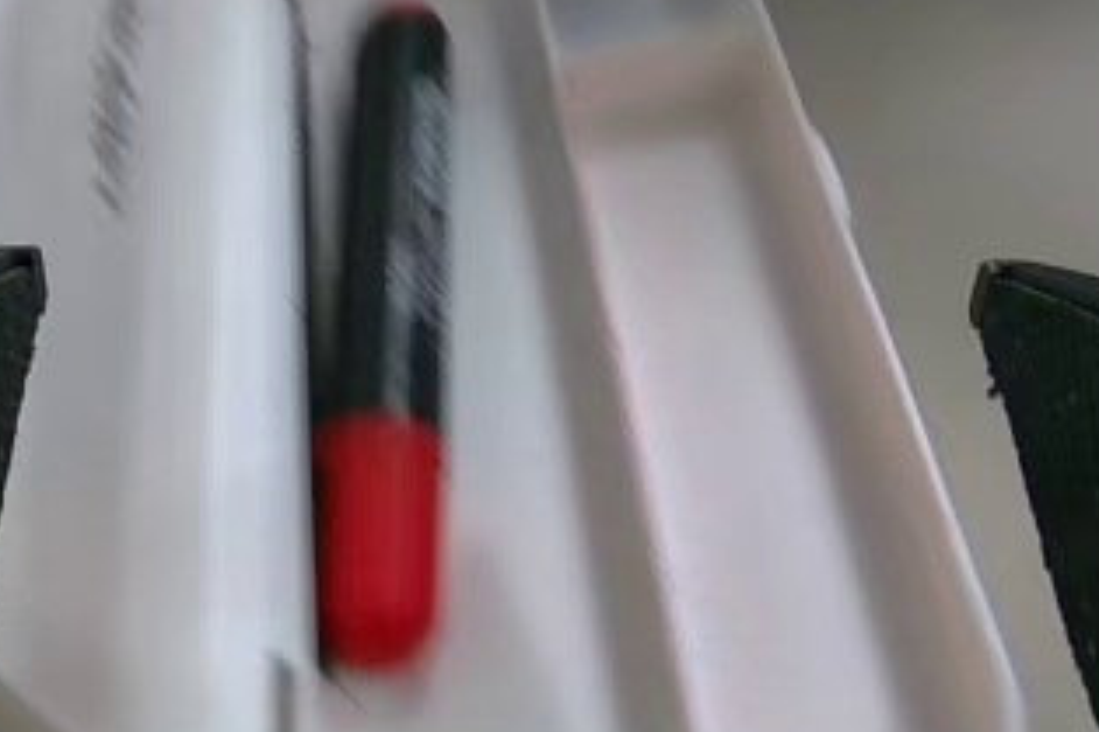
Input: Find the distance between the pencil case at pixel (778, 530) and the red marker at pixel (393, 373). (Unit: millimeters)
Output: The Euclidean distance from the pencil case at pixel (778, 530) to the red marker at pixel (393, 373) measures 50 millimeters.
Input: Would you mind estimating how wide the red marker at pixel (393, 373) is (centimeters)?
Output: From the image, the width of the red marker at pixel (393, 373) is estimated at 1.5 centimeters.
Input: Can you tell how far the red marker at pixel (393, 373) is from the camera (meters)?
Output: The estimated depth of the red marker at pixel (393, 373) from the camera is 0.173 meters.
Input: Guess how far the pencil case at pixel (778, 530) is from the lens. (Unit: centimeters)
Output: The pencil case at pixel (778, 530) appears at a camera distance of 16.2 centimeters.
